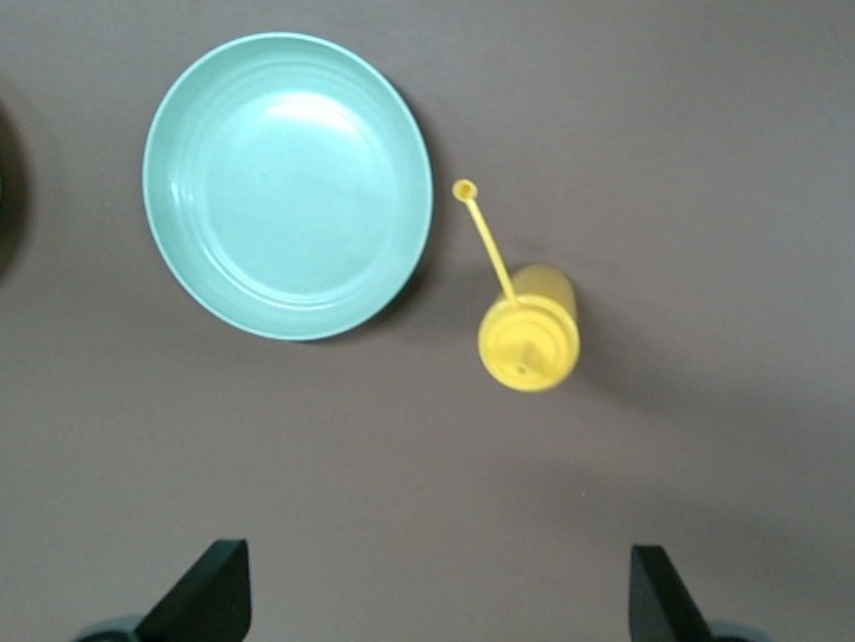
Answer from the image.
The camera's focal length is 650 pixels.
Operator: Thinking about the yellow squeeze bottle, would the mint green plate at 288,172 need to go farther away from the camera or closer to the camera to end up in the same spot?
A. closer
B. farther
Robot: A
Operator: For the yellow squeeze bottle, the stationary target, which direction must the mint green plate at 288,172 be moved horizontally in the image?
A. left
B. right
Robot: B
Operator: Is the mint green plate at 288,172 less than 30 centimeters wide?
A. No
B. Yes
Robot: B
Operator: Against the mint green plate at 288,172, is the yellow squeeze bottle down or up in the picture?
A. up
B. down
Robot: B
